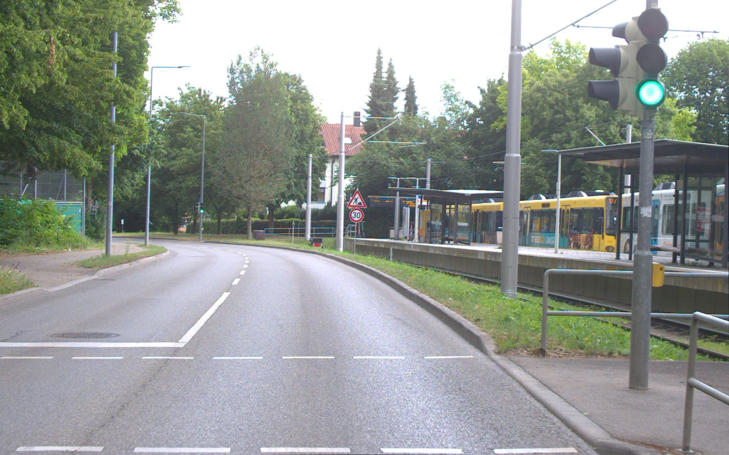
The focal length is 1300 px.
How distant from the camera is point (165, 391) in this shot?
36.7ft

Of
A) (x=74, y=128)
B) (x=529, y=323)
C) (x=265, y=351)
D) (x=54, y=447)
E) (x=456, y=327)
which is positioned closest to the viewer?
(x=54, y=447)

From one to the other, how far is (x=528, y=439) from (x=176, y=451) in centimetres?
245

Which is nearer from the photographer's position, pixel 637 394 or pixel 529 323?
pixel 637 394

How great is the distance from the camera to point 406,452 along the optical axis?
333 inches

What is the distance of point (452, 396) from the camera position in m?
11.1

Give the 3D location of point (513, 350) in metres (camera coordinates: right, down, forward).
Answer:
(1.59, 1.33, 13.65)

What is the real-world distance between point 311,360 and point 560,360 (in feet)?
8.49

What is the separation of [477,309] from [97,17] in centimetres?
1519

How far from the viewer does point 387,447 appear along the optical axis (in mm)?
8686

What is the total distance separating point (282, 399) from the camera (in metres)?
10.8

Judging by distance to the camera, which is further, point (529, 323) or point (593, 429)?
point (529, 323)

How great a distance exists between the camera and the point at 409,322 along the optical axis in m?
18.8

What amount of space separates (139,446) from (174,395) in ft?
8.33

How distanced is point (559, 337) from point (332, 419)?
530 centimetres

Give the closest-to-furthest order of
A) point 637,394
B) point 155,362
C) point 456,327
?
point 637,394 → point 155,362 → point 456,327

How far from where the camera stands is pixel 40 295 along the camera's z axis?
22.8 meters

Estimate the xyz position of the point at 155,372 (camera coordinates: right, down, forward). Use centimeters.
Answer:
(-198, 143, 1248)

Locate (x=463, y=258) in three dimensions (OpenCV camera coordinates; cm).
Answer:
(465, 160, 5971)

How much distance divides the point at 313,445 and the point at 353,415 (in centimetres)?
136

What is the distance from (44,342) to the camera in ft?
50.0

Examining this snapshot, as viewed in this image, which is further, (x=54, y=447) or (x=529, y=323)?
(x=529, y=323)

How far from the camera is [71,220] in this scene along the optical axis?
53.6m
